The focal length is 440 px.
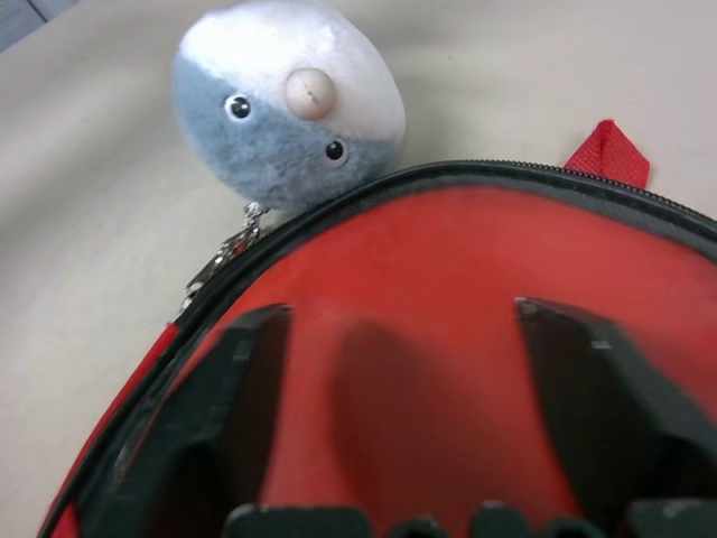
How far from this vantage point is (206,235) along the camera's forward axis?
0.624 feet

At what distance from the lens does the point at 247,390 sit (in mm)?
72

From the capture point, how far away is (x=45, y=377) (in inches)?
6.90

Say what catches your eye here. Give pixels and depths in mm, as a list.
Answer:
- small grey-and-white plush charm (286,102): 127 mm

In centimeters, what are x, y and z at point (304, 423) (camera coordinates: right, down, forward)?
(-1.2, 3.8, 10.9)

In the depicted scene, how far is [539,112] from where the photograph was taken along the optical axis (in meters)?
0.169

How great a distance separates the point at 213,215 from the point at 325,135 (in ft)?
0.278

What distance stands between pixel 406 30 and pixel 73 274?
0.204 m

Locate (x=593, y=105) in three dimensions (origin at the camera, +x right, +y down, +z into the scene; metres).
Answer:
(0.089, -0.060, 0.162)

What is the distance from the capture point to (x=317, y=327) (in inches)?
4.80

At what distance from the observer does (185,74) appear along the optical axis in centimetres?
13.0

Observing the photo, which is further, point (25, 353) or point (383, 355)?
point (25, 353)

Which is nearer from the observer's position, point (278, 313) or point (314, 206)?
point (278, 313)

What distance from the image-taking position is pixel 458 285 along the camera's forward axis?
0.119 metres

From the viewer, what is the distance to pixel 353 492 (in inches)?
3.81

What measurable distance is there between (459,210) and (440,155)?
48mm

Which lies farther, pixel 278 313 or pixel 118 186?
pixel 118 186
